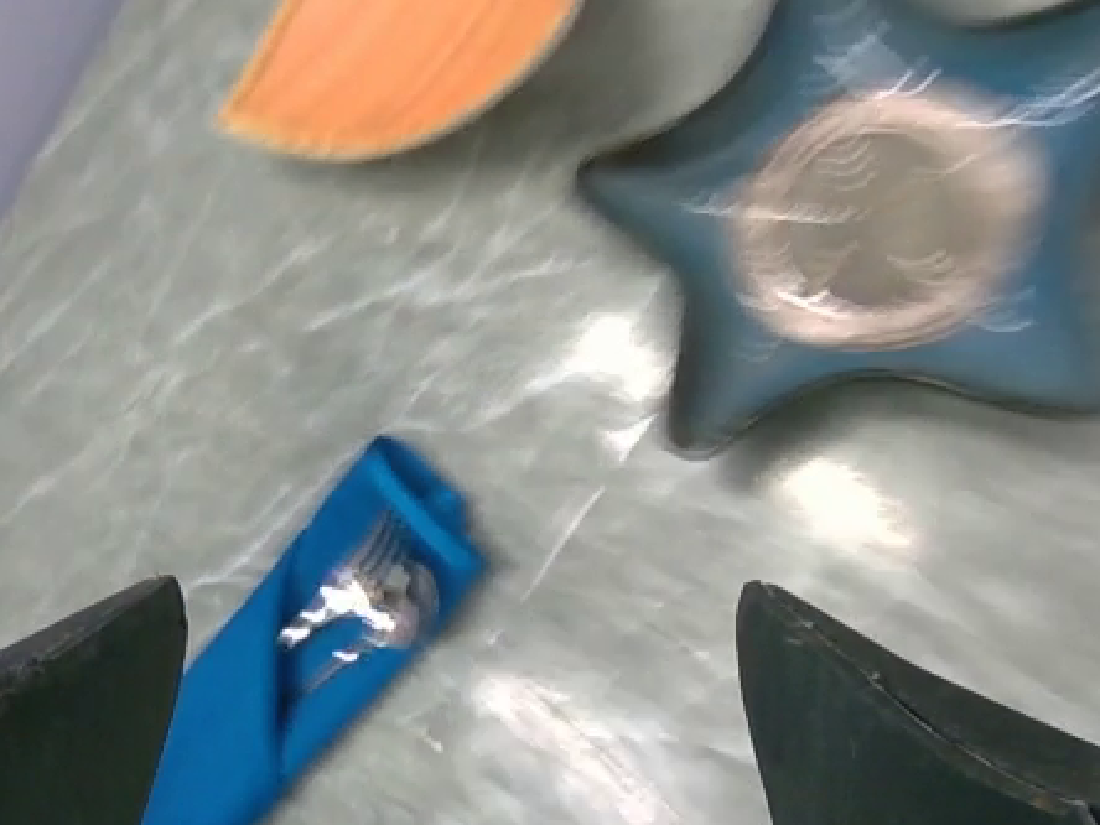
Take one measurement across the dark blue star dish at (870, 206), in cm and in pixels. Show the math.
Actual size ≈ 18.7 cm
Edge pixels: (588, 161), (1079, 245)
Apparent size = √((1079 - 588)² + (245 - 161)²) = 498 px
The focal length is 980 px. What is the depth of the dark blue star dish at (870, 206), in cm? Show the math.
Depth = focal length · actual size / apparent size = 980 · 18.7 / 498 = 36.8 cm
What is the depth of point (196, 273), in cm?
57.7
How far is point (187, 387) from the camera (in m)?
0.565
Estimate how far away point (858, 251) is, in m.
0.376
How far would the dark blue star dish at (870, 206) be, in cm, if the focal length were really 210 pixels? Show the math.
Depth = focal length · actual size / apparent size = 210 · 18.7 / 498 = 7.9 cm
